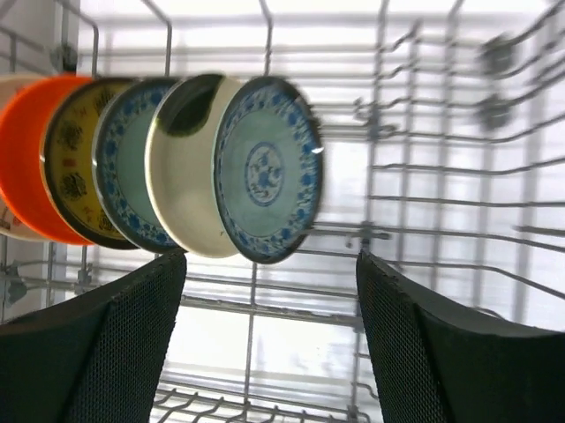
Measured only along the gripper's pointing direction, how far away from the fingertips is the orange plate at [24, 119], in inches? 5.7
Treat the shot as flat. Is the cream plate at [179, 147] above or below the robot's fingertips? above
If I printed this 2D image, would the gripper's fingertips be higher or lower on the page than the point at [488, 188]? lower
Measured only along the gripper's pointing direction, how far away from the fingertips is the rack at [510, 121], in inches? 8.3
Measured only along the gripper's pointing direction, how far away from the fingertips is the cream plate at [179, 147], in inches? 4.8
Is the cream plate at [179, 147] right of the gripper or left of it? left
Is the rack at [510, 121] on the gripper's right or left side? right
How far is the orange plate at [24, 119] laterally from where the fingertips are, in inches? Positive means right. -7.8
